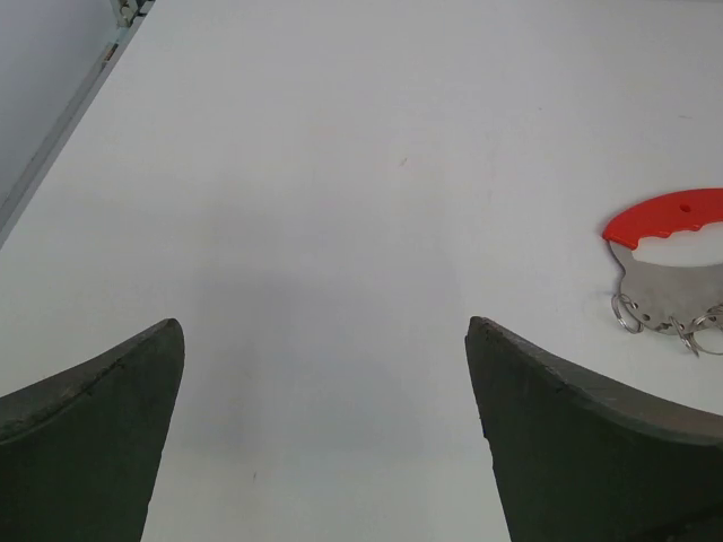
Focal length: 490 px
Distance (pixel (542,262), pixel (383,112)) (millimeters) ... 165
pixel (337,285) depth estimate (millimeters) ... 278
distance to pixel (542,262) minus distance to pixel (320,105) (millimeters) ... -75
